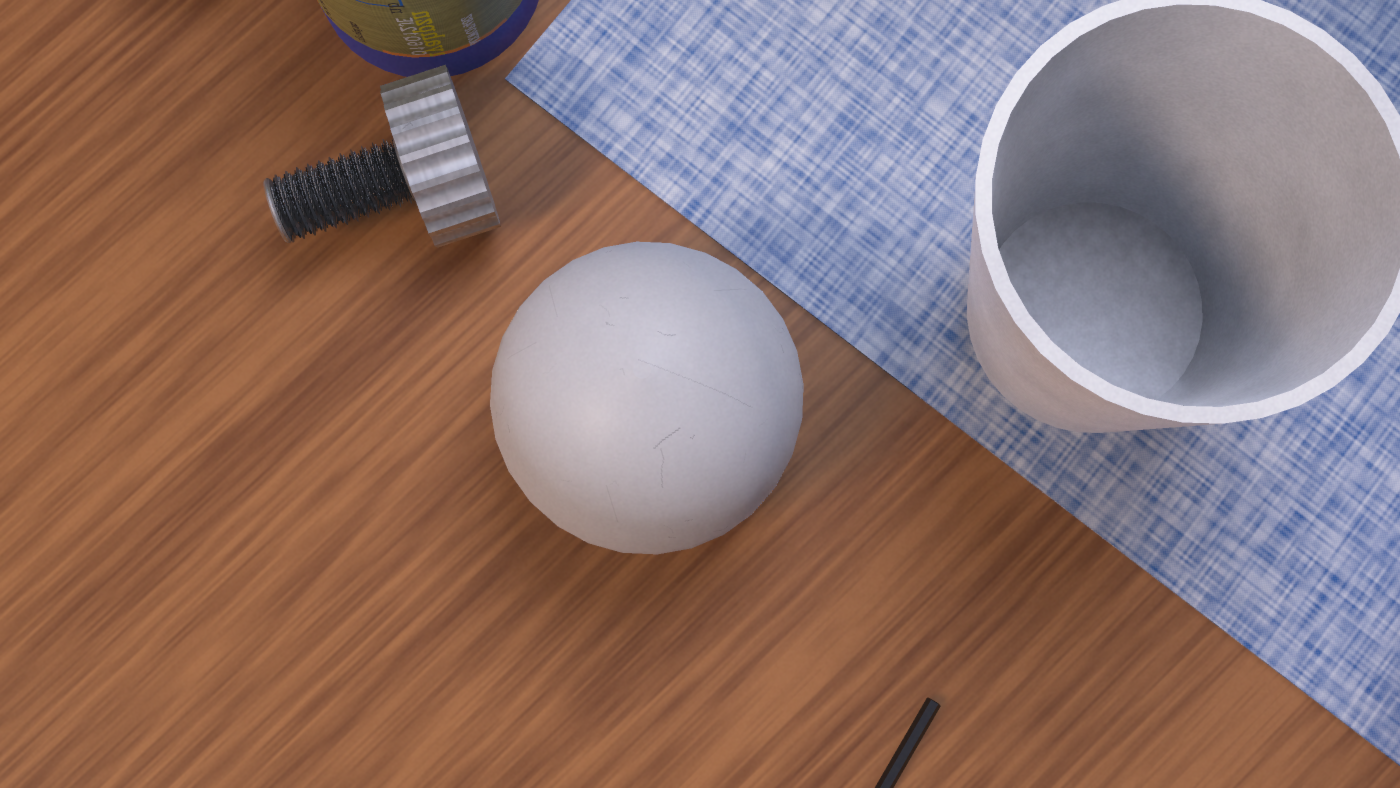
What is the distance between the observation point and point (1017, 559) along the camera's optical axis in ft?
1.363

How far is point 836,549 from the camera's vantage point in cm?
41.6

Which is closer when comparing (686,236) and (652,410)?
(652,410)

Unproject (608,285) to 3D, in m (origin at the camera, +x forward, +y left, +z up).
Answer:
(0.365, 0.018, 0.022)

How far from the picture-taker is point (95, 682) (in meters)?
0.411

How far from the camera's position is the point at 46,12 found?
1.436 feet

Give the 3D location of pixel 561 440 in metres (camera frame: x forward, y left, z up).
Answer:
(0.360, 0.028, -0.009)

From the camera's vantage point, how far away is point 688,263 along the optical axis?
14.63 inches

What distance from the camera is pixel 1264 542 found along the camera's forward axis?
0.415 meters

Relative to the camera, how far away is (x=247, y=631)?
0.413 meters

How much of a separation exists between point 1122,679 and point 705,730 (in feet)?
0.312

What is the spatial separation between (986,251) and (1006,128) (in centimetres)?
2.5

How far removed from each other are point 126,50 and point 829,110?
169mm

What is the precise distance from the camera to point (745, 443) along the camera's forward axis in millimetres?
363

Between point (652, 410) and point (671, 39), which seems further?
point (671, 39)

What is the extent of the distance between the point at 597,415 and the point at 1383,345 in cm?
19.2

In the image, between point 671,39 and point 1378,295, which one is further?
point 671,39
